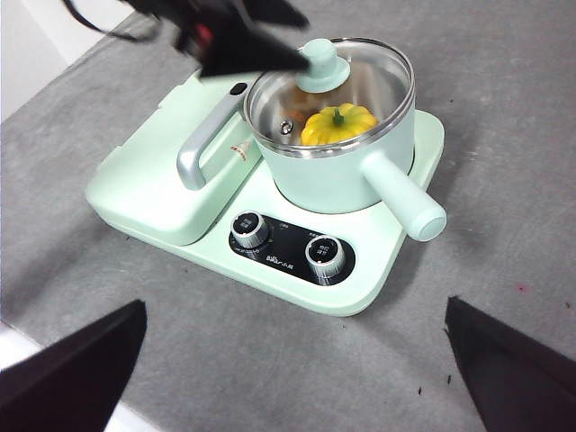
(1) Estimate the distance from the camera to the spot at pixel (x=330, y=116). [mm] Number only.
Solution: 403
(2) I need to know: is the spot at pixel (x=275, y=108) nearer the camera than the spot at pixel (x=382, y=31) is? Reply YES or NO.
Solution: YES
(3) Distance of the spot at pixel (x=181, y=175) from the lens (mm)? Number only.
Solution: 410
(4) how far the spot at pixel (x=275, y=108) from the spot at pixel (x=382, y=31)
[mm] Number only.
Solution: 371
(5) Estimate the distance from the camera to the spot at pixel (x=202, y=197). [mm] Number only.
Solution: 414
